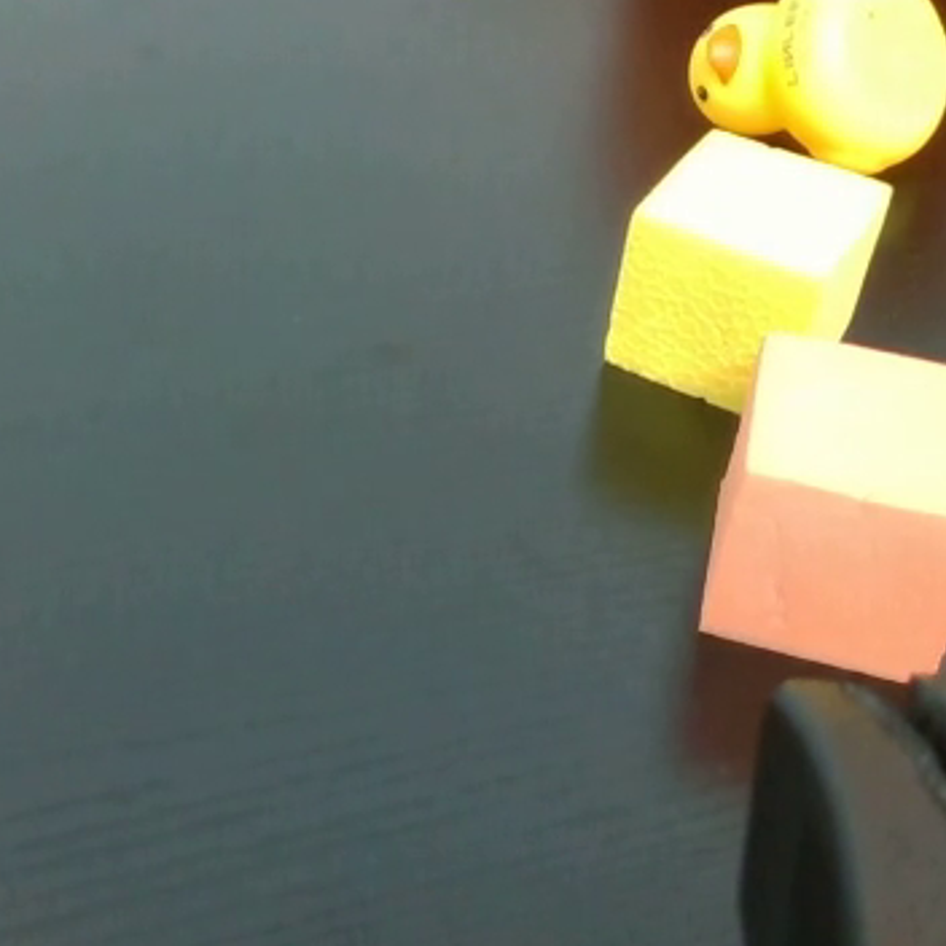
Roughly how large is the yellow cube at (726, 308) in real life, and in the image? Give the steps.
Actual size: about 4.6 cm
Edge pixels: (698, 395), (780, 151)
Size in the image = sqrt((780 - 698)^2 + (395 - 151)^2) = 257 px
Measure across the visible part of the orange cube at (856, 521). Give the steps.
Actual size: about 4.7 cm
Edge pixels: (822, 662), (896, 357)
Size in the image = sqrt((896 - 822)^2 + (662 - 357)^2) = 314 px
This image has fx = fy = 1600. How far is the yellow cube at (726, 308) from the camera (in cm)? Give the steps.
Distance = focal length * actual size / size in the image = 1600 * 4.6 / 257 = 28.6 cm
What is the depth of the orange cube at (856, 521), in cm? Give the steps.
Distance = focal length * actual size / size in the image = 1600 * 4.7 / 314 = 23.9 cm
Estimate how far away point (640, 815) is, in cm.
22.3
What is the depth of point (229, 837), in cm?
22.1
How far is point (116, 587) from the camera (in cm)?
25.6
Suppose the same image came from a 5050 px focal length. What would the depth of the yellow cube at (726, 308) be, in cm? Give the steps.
Distance = focal length * actual size / size in the image = 5050 * 4.6 / 257 = 90.4 cm
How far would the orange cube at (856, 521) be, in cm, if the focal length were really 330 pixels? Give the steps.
Distance = focal length * actual size / size in the image = 330 * 4.7 / 314 = 4.9 cm
